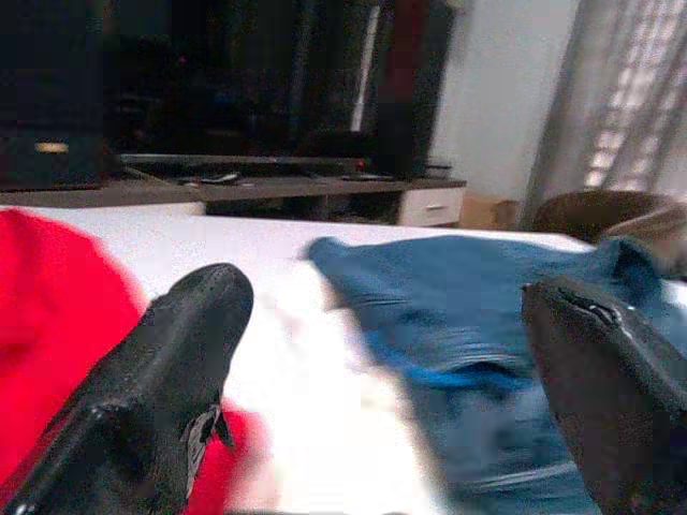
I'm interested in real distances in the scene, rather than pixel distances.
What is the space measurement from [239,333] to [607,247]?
0.39 m

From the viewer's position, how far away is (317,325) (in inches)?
14.81

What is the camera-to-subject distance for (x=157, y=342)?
0.07 meters

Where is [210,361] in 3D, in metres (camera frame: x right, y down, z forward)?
(-0.025, 0.019, 0.080)

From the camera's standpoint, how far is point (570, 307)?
0.265 feet

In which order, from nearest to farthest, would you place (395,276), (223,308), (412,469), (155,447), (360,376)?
(155,447) → (223,308) → (412,469) → (360,376) → (395,276)

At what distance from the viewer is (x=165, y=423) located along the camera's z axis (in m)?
0.06

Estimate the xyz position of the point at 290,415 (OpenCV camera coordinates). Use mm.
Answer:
(-34, 94, 260)

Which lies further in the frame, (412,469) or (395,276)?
(395,276)

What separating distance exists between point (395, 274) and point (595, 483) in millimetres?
323

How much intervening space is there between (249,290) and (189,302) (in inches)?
1.00

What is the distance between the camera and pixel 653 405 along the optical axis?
0.06 meters

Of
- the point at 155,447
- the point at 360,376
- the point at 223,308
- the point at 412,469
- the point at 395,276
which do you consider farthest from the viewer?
the point at 395,276

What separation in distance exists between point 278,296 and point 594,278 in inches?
11.26

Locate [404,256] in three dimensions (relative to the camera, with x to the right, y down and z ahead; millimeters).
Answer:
(52, -1, 411)

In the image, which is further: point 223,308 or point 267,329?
point 267,329

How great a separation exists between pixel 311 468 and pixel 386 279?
0.649ft

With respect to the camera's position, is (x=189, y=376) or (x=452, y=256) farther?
(x=452, y=256)

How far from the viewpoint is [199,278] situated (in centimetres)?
8.9

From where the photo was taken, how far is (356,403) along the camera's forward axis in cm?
25.6

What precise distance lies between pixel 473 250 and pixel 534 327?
342 mm

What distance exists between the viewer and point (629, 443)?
2.55 inches

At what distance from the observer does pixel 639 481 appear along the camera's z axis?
6.3 centimetres
